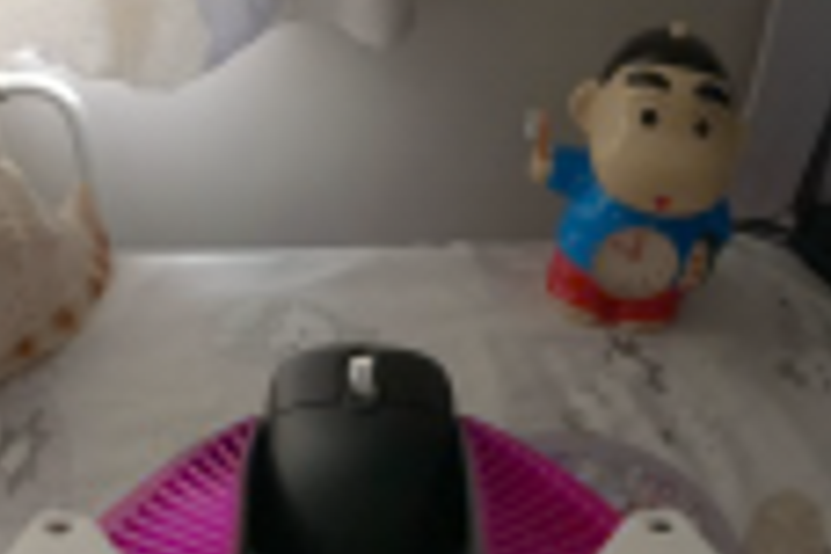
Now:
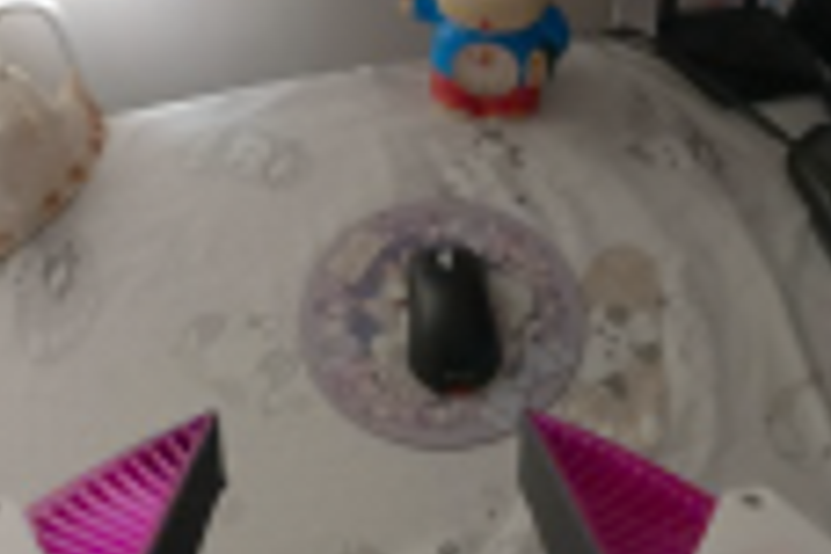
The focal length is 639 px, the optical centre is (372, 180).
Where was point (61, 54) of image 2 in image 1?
[74, 160]
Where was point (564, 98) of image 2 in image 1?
[707, 303]
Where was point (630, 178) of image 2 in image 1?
[787, 405]
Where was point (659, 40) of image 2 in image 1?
[798, 234]
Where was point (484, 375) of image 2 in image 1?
out of view
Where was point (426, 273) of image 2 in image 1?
hidden
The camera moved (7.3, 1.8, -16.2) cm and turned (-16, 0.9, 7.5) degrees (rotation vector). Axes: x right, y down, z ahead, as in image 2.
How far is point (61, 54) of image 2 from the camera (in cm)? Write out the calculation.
In image 1: (74, 160)
Lens distortion: too large to triangulate
Depth: about 83.4 cm
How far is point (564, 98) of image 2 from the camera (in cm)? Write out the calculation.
In image 1: (707, 303)
Lens distortion: too large to triangulate
Depth: about 65.9 cm
